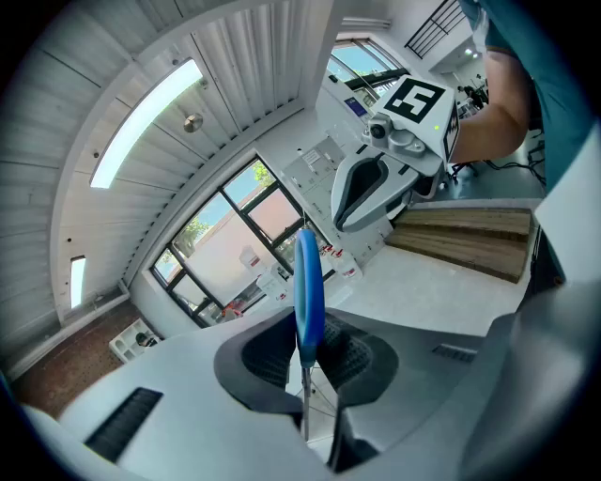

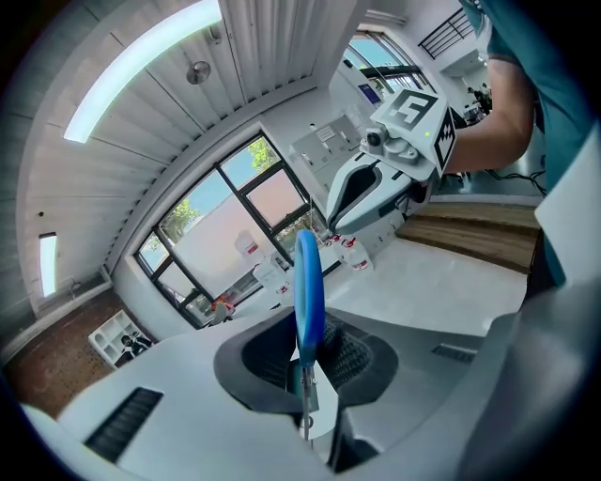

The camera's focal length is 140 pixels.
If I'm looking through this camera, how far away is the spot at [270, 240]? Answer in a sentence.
The photo places the spot at [270, 240] at a depth of 2.81 metres.

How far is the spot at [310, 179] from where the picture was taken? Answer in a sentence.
Seen from the camera, the spot at [310, 179] lies at a depth of 2.15 metres.

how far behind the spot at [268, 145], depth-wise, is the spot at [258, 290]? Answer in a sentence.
Subtracting the depth of the spot at [268, 145] from that of the spot at [258, 290] gives 0.39 metres.

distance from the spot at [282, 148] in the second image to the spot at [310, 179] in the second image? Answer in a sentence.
A string stretched from the spot at [282, 148] in the second image to the spot at [310, 179] in the second image would measure 0.81 metres.

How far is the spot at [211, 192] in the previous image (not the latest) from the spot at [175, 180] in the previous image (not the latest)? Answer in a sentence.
The distance of the spot at [211, 192] in the previous image (not the latest) from the spot at [175, 180] in the previous image (not the latest) is about 0.85 metres.

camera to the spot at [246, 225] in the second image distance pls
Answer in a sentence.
The spot at [246, 225] in the second image appears at a camera distance of 2.75 metres.

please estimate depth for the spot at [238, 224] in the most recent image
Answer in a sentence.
The spot at [238, 224] in the most recent image appears at a camera distance of 2.72 metres.

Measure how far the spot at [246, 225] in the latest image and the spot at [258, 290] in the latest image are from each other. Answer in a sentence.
The direct distance between the spot at [246, 225] in the latest image and the spot at [258, 290] in the latest image works out to 1.43 metres.

